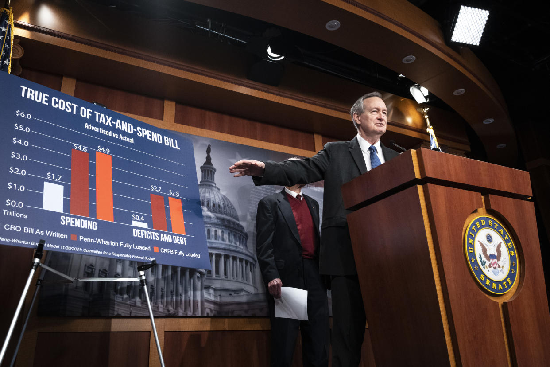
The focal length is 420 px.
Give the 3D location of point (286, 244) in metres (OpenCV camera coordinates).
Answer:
(0.08, 0.41, 2.79)

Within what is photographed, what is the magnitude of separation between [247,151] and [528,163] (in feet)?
12.9

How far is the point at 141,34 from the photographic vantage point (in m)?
3.22

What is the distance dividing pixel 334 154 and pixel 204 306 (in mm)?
1629

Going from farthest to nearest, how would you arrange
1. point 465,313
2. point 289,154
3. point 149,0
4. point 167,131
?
point 289,154
point 149,0
point 167,131
point 465,313

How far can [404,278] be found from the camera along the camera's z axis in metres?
1.23

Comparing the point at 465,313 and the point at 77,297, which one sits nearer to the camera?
the point at 465,313

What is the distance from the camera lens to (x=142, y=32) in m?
3.24

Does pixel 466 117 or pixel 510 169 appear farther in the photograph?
pixel 466 117

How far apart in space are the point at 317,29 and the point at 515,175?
6.55 feet

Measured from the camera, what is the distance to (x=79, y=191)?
1.69 metres

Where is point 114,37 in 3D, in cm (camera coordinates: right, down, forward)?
(-119, -108, 309)

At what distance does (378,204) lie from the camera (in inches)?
53.5

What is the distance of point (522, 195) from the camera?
1403mm

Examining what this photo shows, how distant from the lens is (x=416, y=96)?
411 centimetres

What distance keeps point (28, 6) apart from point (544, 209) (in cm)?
566

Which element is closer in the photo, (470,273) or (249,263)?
(470,273)

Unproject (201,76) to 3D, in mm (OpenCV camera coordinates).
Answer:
(-589, -851, 3328)

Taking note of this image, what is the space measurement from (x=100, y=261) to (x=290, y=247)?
3.98ft

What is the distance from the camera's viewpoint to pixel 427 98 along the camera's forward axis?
14.1ft

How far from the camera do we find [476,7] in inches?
131

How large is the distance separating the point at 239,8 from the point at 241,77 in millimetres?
807

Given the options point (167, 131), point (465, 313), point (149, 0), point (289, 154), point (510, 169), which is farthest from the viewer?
point (289, 154)
